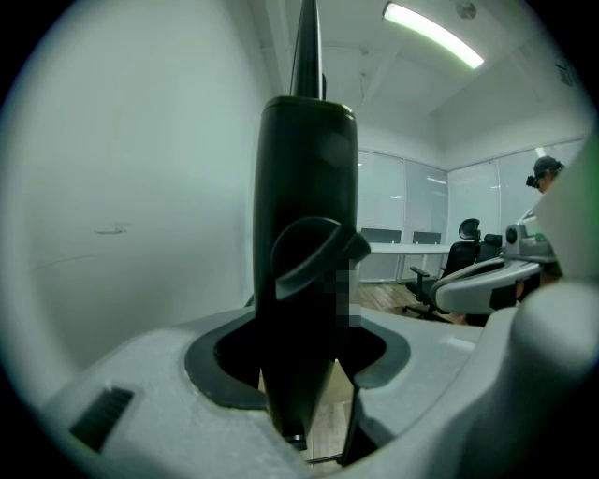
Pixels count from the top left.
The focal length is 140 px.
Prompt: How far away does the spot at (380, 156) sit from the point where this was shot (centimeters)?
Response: 211 cm

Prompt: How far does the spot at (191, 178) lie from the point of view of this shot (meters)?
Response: 0.64 m

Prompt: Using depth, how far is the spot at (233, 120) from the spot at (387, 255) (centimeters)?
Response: 282 cm

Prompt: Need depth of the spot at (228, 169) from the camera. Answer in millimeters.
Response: 1026 mm

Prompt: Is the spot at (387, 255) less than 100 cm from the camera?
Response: no

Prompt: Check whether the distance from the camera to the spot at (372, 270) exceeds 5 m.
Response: no

